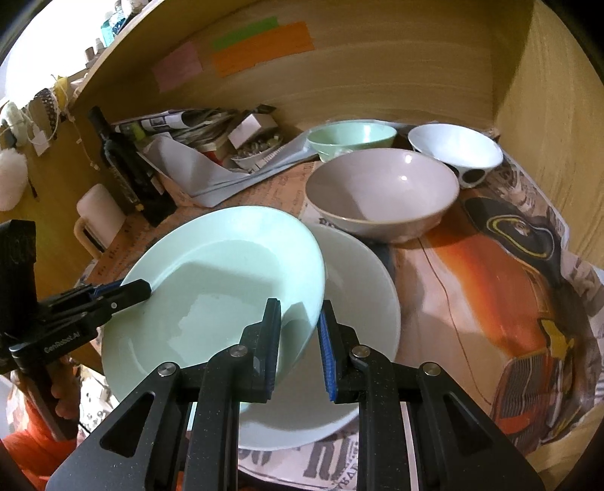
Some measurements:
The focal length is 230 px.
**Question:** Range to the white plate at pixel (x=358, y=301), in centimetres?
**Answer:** It's about 15.8 cm away.

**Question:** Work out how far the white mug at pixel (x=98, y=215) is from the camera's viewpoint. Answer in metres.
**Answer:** The camera is 0.336 m from the white mug at pixel (x=98, y=215).

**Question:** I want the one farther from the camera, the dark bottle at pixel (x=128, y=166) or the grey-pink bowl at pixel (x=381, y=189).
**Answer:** It would be the dark bottle.

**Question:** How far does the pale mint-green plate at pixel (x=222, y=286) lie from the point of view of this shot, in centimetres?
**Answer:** Estimated at 17.1 cm.

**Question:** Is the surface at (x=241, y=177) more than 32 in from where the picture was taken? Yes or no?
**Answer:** no

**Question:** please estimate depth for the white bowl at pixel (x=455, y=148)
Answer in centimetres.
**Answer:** 28.1 cm or so.

